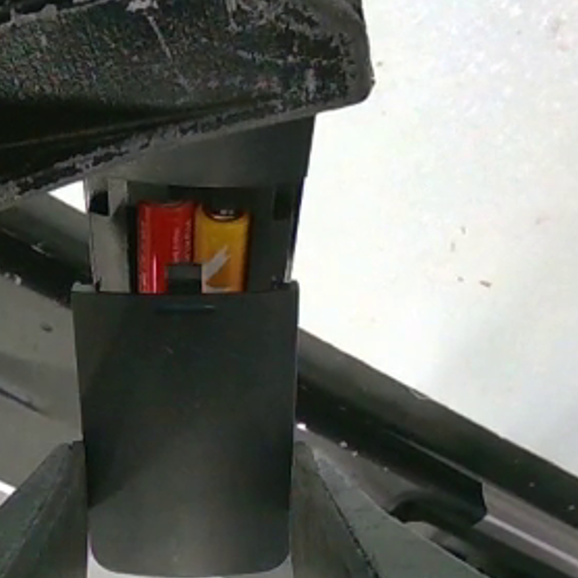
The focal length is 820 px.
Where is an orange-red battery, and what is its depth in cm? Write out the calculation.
Location: (163, 221)
Opposite edges: (166, 202), (166, 292)
Apparent size = 292 − 202 = 90 px
Actual size ≈ 1.4 cm
Depth = focal length × actual size / apparent size = 820 × 1.4 / 90 = 12.8 cm
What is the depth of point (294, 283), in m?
0.136
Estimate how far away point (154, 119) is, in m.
0.111
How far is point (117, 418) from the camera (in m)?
0.141
